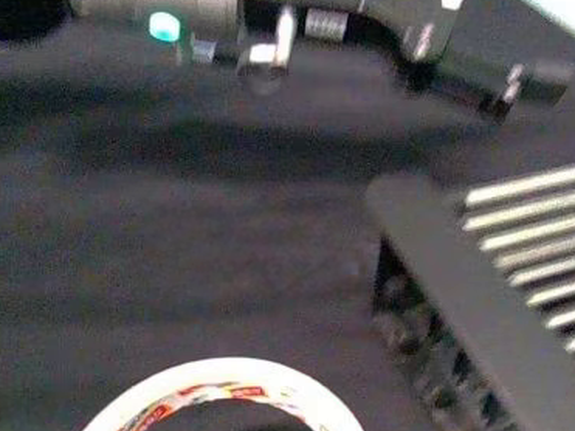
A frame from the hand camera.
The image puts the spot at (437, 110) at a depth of forty-six centimetres.
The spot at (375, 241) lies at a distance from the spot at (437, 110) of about sixteen centimetres.
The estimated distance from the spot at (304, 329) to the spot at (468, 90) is thirteen centimetres.
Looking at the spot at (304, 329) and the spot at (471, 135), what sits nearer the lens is the spot at (304, 329).
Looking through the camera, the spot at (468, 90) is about twenty-seven centimetres away.
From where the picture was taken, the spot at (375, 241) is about thirty-four centimetres away.
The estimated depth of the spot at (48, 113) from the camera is forty-six centimetres.
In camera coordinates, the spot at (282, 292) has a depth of thirty-one centimetres.
